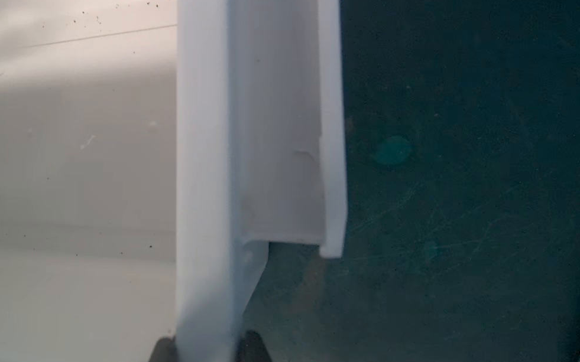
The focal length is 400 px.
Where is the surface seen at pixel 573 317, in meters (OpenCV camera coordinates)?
(0.134, 0.061, 0.243)

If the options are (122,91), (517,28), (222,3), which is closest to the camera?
(222,3)

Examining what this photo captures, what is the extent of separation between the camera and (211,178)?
0.294 ft

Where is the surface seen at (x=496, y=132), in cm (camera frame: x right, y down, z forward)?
(10.7, -2.7, 24.4)

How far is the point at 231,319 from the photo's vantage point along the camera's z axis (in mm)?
89

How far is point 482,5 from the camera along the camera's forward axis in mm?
241

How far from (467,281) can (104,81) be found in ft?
0.851

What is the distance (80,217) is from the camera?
27.6cm

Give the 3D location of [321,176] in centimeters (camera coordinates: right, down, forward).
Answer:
(0.7, -0.2, 10.9)

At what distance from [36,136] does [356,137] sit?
240 millimetres

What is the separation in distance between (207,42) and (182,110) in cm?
1.6

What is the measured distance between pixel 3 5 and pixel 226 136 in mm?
301

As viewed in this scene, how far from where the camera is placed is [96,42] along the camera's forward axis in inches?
10.67

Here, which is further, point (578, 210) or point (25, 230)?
point (25, 230)

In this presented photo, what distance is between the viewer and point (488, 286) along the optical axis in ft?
0.812

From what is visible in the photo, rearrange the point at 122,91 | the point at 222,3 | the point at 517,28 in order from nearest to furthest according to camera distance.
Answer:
1. the point at 222,3
2. the point at 517,28
3. the point at 122,91

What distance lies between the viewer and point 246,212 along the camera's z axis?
108 millimetres

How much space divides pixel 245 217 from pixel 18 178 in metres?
0.270

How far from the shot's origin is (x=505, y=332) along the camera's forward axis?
0.811ft

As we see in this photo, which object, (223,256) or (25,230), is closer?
(223,256)

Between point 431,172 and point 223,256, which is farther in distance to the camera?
point 431,172

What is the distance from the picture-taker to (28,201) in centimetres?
28.2

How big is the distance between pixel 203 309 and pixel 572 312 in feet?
0.720
